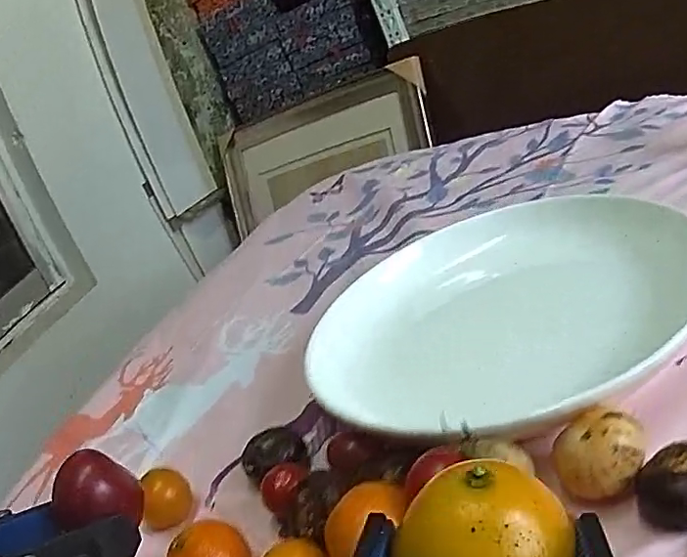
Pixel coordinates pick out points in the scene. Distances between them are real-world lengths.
Distance between the spot at pixel 27,298 and the spot at pixel 343,57 please Answer: approx. 3.4 feet
How far is the spot at pixel 148,422 from where the picture was taken? Answer: approx. 1.6 feet
Which sits further from the lens, the spot at pixel 564,38 or the spot at pixel 343,57? Answer: the spot at pixel 343,57
I need to know: is the spot at pixel 27,298 nearer the camera than the spot at pixel 208,420 is? Reply YES or NO. Answer: NO
The spot at pixel 436,208 closer than 1 foot to the lens? Reply YES or NO. Answer: NO
How distant is the spot at pixel 208,420 from the spot at pixel 392,112? Answer: approx. 3.7 feet
Find the depth of the spot at pixel 392,112. Answer: approx. 4.7 feet
What is the distance between the spot at pixel 148,422 and the spot at pixel 564,38, measured point to point? Answer: approx. 3.8 feet
